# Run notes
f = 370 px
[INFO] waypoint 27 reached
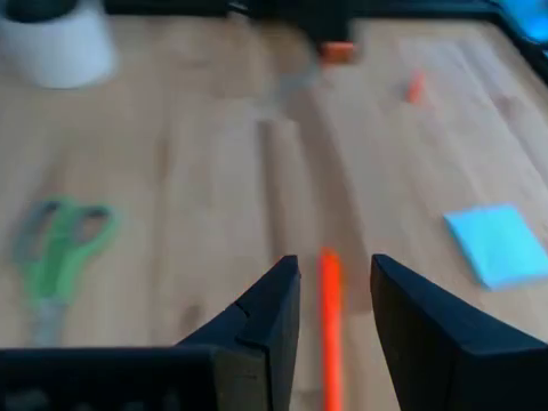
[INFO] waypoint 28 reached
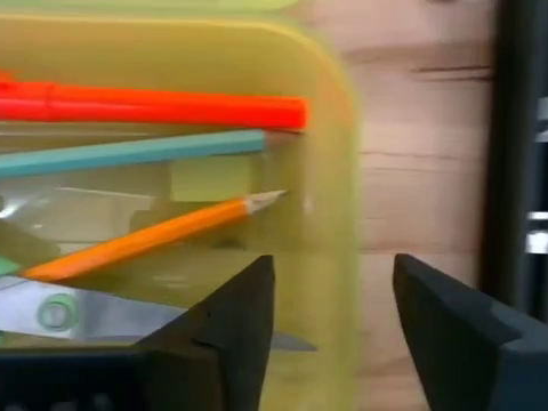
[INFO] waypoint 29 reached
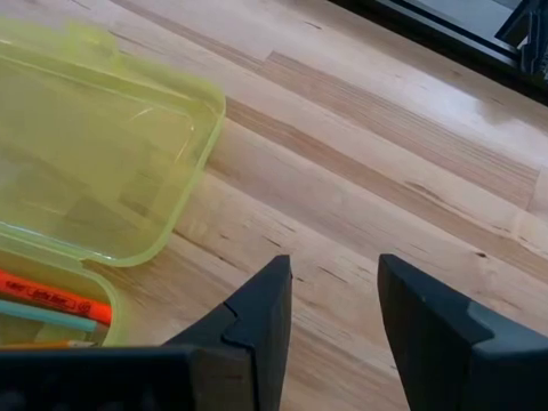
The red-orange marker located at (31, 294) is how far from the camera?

approximately 22.6 centimeters

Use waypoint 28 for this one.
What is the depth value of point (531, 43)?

approximately 11.2 centimeters

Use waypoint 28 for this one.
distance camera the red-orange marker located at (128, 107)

approximately 11.4 centimeters

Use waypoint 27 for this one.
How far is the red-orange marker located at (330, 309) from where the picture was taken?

approximately 29.1 centimeters

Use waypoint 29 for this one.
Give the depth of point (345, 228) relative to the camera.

approximately 24.7 centimeters

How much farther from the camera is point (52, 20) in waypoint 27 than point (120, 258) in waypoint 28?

26.6 centimeters

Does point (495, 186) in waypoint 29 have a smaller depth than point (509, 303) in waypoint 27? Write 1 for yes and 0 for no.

1

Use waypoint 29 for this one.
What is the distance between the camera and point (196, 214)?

approximately 24.9 centimeters

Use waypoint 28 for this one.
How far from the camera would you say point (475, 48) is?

approximately 12.6 centimeters

